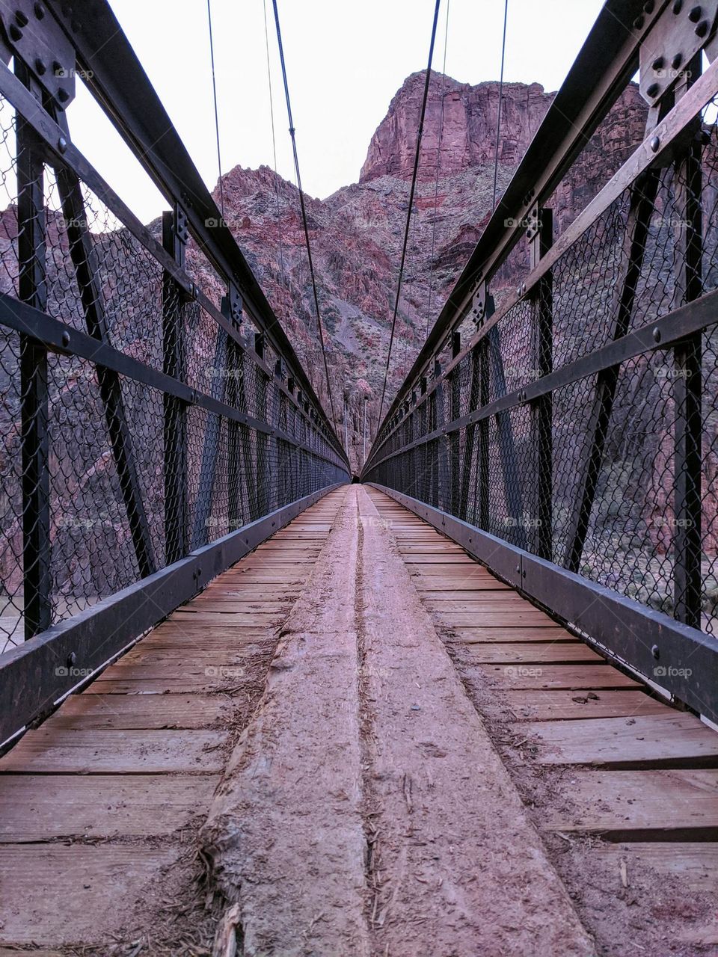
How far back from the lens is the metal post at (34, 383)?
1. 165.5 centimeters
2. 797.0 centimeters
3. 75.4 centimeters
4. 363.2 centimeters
1

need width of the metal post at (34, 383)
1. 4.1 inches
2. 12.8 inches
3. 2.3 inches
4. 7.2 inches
3

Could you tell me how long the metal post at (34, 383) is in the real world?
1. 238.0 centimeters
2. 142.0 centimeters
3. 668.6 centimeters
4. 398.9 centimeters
2

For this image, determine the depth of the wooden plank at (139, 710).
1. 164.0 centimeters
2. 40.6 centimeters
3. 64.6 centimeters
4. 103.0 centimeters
1

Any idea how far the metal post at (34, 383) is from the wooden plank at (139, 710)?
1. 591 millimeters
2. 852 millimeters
2

